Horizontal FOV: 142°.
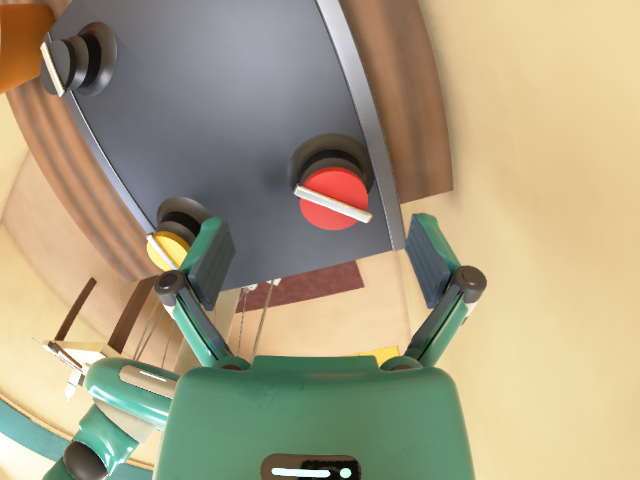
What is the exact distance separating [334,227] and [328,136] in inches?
2.46

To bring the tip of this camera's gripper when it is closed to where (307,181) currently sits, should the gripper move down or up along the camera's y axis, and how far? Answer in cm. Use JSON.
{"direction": "up", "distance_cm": 3.0}

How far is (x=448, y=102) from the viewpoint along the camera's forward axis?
17.2cm

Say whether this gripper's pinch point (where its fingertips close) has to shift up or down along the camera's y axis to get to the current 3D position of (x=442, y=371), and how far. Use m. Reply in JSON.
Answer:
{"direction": "down", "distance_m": 0.036}

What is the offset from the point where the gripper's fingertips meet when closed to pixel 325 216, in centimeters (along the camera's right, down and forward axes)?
(0.4, -1.1, 2.4)

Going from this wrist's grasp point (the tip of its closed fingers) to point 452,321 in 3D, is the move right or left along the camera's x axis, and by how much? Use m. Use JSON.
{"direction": "right", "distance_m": 0.048}

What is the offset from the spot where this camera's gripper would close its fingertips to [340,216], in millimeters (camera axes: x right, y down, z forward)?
(13, -11, 24)

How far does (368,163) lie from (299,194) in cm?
6.2

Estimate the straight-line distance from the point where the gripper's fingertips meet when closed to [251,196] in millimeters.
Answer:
87

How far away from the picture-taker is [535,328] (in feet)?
0.388

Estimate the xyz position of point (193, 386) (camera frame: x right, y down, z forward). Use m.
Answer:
(-0.029, 0.034, 0.048)

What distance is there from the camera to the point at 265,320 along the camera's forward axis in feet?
5.718

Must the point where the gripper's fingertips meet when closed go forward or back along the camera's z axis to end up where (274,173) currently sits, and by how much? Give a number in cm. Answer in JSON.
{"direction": "forward", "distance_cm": 4.9}

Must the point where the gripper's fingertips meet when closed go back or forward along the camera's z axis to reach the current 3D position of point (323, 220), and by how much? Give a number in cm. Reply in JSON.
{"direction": "forward", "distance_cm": 2.7}

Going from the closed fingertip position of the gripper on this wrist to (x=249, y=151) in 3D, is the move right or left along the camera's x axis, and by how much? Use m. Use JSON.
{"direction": "left", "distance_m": 0.050}

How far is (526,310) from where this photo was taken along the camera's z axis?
13.0 centimetres

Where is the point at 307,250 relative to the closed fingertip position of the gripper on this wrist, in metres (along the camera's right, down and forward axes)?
(-0.011, 0.014, 0.096)

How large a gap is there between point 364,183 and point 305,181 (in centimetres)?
4.0

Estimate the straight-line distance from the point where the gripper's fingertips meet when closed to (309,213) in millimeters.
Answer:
27

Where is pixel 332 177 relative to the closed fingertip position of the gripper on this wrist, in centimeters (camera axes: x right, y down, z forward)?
(0.8, -3.1, 0.8)
